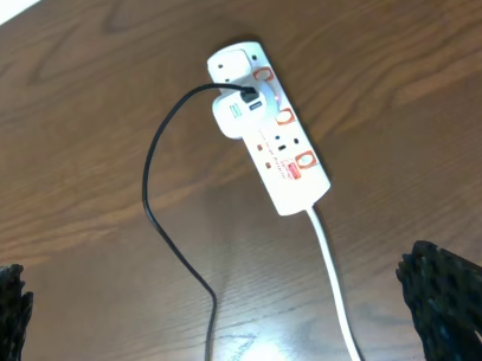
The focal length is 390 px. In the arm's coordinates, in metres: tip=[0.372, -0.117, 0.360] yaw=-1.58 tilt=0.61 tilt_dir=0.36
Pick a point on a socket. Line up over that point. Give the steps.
Socket: at (280, 147)
Going straight down, the gripper lands at: (279, 217)
Gap right in the image ≈ 0.004 m
Gap up in the image ≈ 0.078 m
Image right, in the arm's axes = (cos(yaw), sin(yaw)) = (cos(-1.58), sin(-1.58)) = (-0.009, -1.000)
Image up, in the arm's axes = (-sin(yaw), cos(yaw)) = (1.000, -0.009)
Move = gap right * image right + gap up * image up = 0.004 * (-0.009, -1.000) + 0.078 * (1.000, -0.009) = (0.078, -0.005) m
Goal = tip + move = (0.372, -0.117) + (0.078, -0.005) = (0.450, -0.122) m
Distance to move = sqrt(0.078^2 + (-0.005)^2) = 0.078 m
Lined up already (within 0.02 m)? 0.078 >= 0.02, so no
